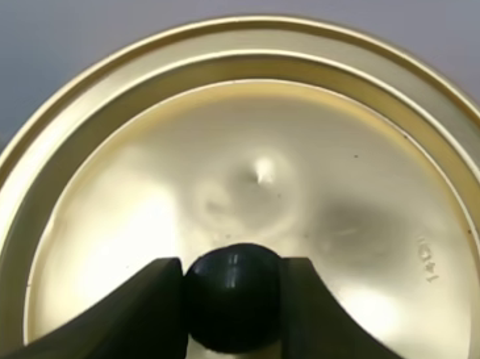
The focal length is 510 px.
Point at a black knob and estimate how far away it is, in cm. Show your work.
Pixel: (232, 297)
Endpoints: (232, 245), (232, 353)
Span in pixels = 353 − 245 = 108 px
Physical span ≈ 2.5 cm
Depth = focal length × physical span / span in pixels = 510 × 2.5 / 108 = 11.8 cm
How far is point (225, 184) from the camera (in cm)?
14.9
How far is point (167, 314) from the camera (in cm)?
11.0
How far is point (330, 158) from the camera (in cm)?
14.8
